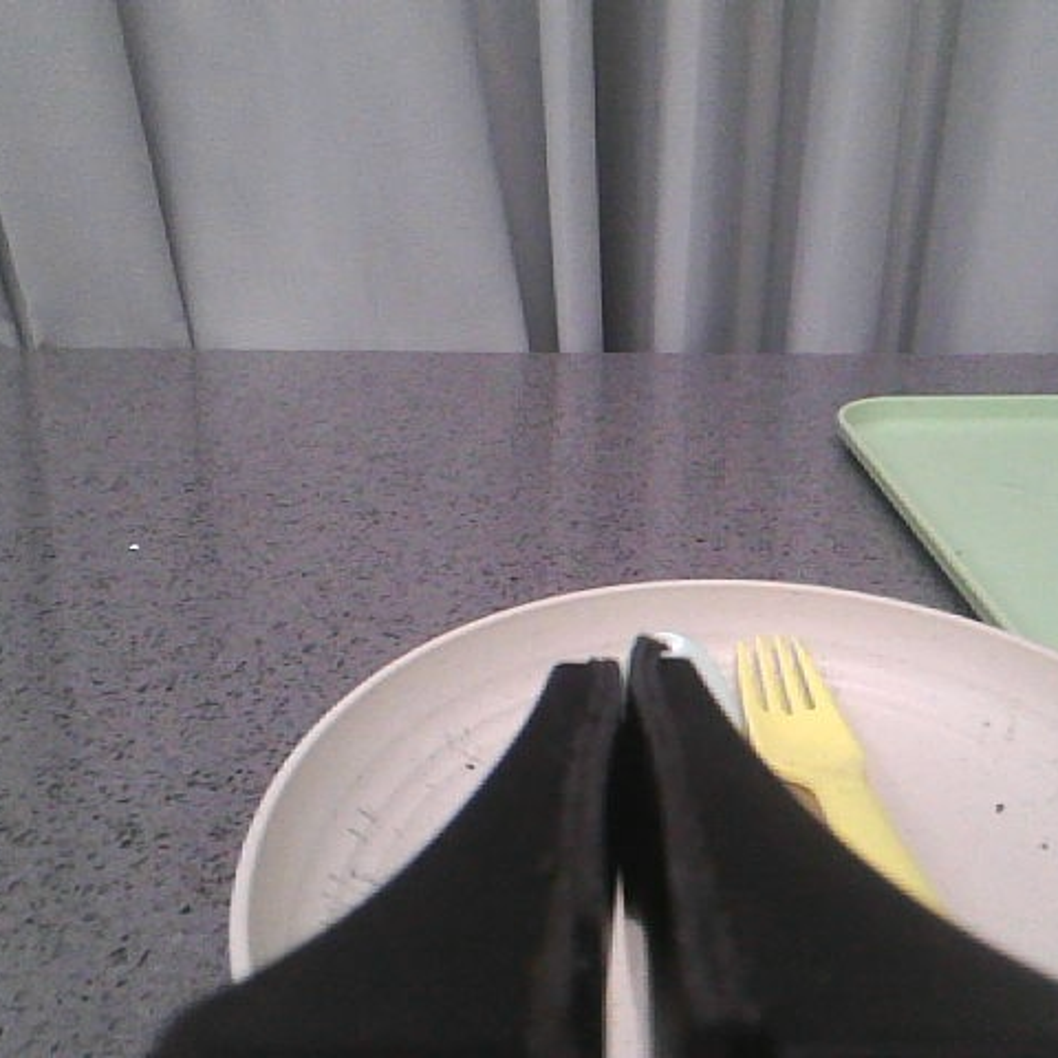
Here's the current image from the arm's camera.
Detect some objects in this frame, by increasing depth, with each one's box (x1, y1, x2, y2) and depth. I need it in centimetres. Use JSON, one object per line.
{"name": "yellow fork", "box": [736, 637, 943, 913], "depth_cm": 26.8}
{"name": "white plastic utensil", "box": [650, 633, 747, 736], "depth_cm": 29.1}

